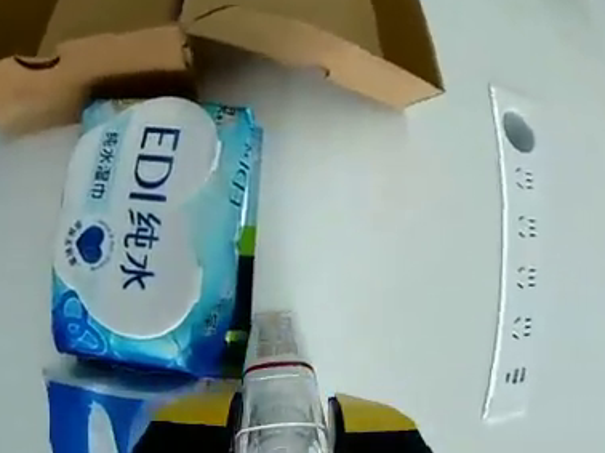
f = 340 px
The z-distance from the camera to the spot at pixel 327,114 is 22.3 centimetres.
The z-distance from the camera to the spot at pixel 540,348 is 23.5 centimetres.
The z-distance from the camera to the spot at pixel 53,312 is 12.7 centimetres.
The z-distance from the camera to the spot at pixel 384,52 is 22.5 centimetres.
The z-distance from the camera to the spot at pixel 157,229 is 13.2 centimetres.
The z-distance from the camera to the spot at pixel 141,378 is 14.8 centimetres.
